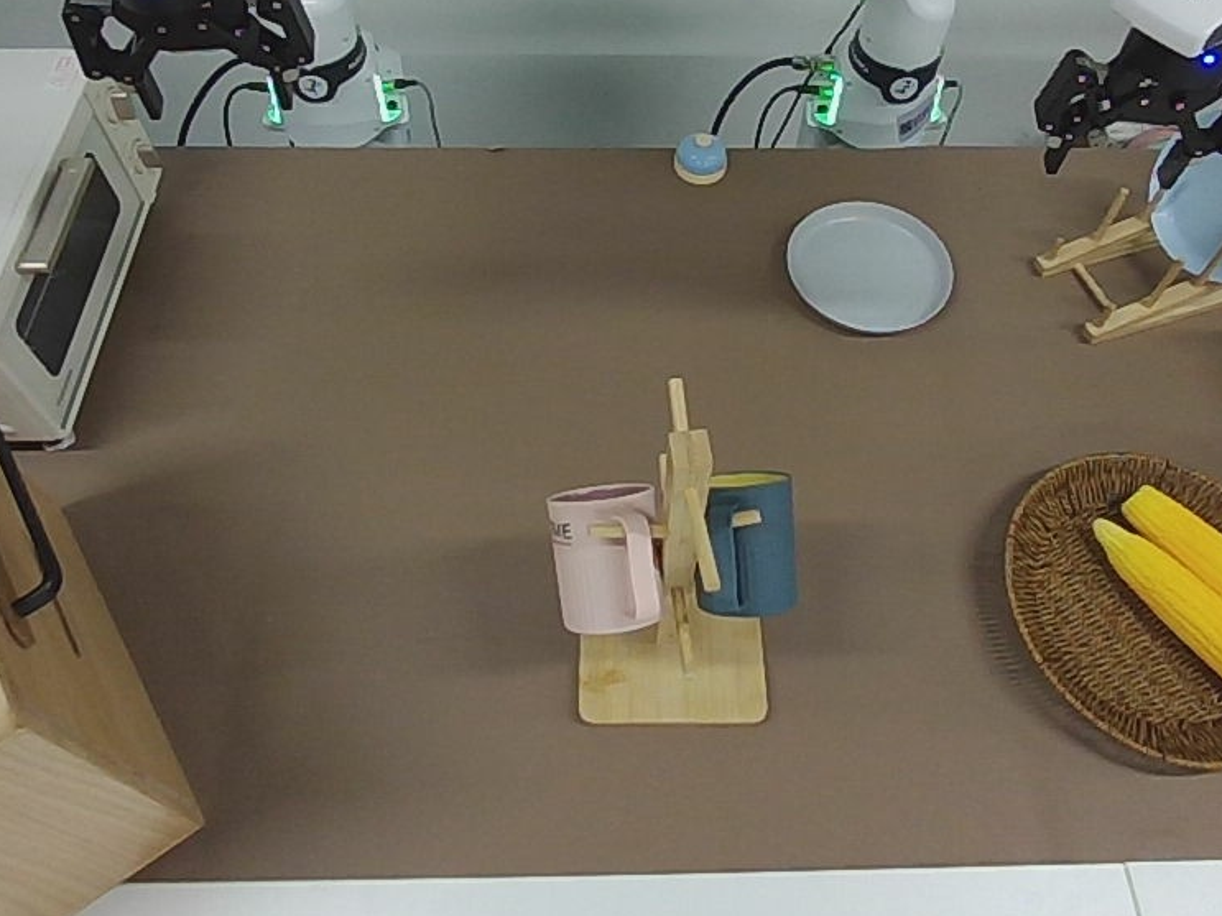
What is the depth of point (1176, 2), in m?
0.634
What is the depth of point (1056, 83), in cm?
76.3
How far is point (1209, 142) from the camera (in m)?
0.777
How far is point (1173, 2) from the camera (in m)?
0.634
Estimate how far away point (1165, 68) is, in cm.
70.1
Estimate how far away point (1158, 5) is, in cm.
63.6
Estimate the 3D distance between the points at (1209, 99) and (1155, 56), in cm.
7.5
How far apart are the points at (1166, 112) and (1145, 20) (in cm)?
14.0
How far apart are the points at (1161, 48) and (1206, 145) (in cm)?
12.7
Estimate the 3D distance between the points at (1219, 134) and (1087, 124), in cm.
10.7
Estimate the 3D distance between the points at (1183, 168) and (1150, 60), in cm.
13.0
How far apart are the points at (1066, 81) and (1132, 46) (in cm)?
4.8
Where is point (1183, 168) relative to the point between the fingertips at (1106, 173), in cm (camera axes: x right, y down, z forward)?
4.8, 0.0, -2.7
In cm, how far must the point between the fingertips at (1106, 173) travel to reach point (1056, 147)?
5.8
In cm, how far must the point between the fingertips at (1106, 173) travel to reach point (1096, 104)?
7.0
